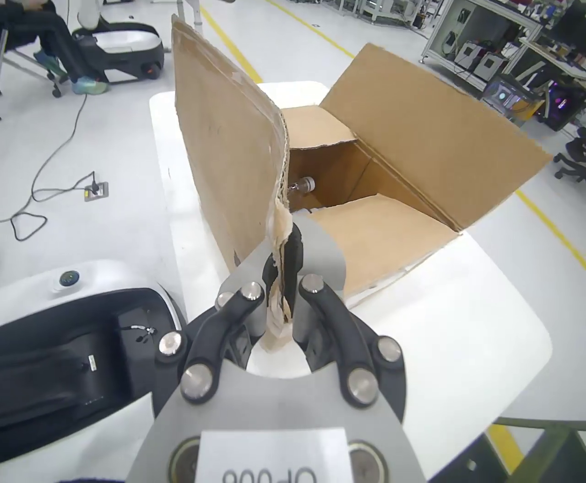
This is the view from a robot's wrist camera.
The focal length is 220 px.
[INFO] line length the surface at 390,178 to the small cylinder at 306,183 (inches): 6.4
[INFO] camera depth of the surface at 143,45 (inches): 62.6
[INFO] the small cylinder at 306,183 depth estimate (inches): 16.6
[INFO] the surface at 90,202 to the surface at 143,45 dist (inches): 55.3
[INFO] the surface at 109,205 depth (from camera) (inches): 42.9
